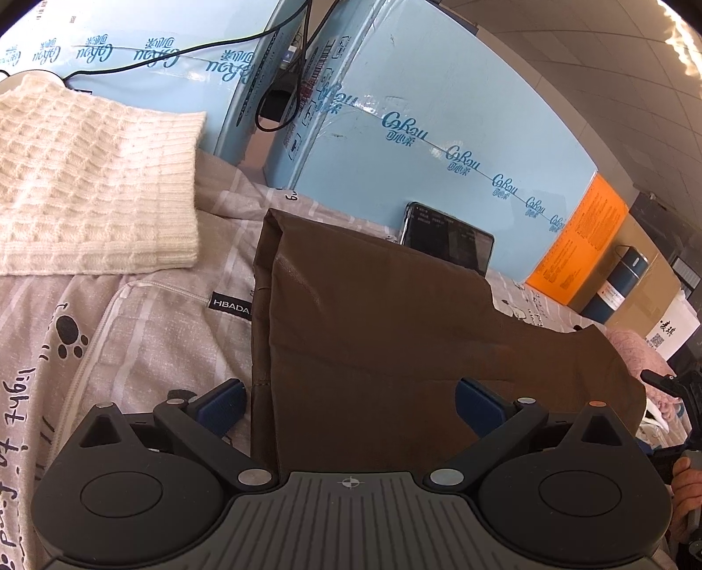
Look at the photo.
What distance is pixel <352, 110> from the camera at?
0.269 meters.
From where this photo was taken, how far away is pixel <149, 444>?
0.077 meters.
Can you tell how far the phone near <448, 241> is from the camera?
0.390 meters.
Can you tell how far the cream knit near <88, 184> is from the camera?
0.163 meters.
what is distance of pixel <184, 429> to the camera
0.075 meters.
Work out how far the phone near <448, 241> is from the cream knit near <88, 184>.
0.380 meters.
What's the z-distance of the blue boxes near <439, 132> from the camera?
0.309 meters.
